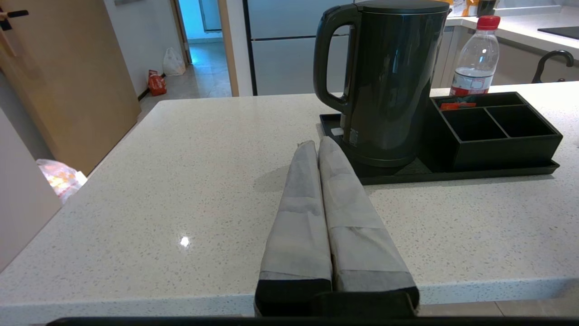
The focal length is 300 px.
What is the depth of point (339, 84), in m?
1.920
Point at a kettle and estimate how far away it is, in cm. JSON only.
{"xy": [389, 81], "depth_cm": 43.3}
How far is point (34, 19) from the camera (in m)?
1.720
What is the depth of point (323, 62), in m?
0.444
